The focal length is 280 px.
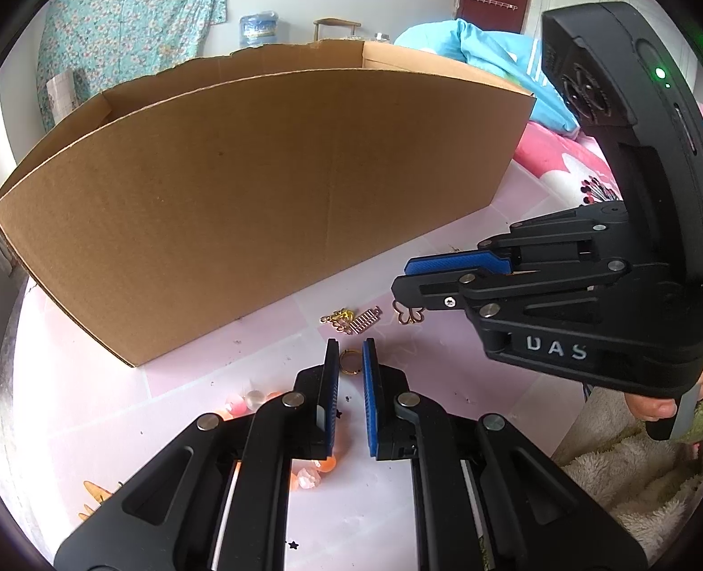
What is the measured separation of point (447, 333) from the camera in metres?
0.144

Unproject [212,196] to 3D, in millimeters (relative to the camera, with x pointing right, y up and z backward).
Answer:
(-44, 28, -77)

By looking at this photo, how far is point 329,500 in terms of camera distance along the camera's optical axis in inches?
3.54

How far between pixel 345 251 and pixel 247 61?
229 millimetres

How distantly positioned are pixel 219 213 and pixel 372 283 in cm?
9.8

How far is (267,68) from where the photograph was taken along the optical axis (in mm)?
207

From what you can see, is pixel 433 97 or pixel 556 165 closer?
pixel 433 97

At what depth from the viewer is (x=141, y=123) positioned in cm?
4.5

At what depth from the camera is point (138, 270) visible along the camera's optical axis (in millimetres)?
77

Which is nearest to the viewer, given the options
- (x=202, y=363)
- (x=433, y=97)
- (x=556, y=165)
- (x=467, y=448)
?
(x=467, y=448)

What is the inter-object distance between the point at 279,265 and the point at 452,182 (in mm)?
115

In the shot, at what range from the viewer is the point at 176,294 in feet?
0.318

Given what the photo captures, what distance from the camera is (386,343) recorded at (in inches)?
5.44

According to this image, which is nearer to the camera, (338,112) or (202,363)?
(338,112)

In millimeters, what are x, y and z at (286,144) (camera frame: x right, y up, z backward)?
(-21, 45, -78)

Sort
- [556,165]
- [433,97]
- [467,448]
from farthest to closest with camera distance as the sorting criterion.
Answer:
[556,165], [433,97], [467,448]

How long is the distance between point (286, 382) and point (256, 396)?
16 millimetres

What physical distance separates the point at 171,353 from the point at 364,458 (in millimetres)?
109

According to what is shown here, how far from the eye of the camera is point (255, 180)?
82mm

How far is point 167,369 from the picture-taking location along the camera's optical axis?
11.5 centimetres

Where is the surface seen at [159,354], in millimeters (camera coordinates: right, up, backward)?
(-100, -37, -116)

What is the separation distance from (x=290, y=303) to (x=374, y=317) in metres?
0.046

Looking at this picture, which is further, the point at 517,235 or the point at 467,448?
the point at 517,235
